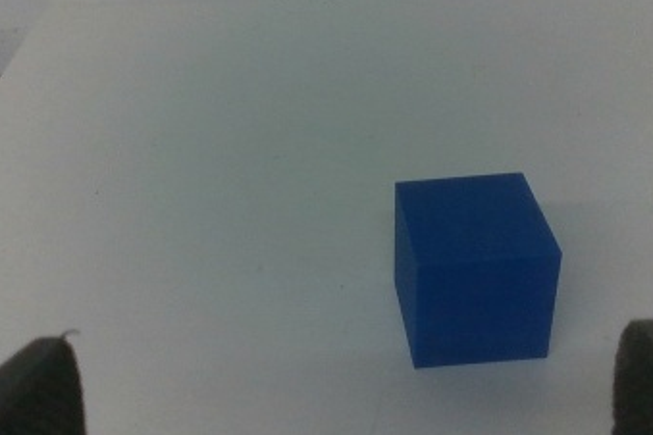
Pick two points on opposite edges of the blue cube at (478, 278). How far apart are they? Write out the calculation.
Physical span ≈ 6.8 cm
Endpoints: (470, 176), (485, 362)
Span in the image = √((485 - 470)² + (362 - 176)²) = 187 px
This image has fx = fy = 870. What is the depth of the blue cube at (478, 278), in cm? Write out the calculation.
Depth = focal length · physical span / span in the image = 870 · 6.8 / 187 = 31.6 cm
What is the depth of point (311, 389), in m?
0.315
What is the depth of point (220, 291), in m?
0.361
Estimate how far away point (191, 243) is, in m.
0.389
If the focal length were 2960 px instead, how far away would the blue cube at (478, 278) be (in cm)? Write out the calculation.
Depth = focal length · physical span / span in the image = 2960 · 6.8 / 187 = 107.6 cm
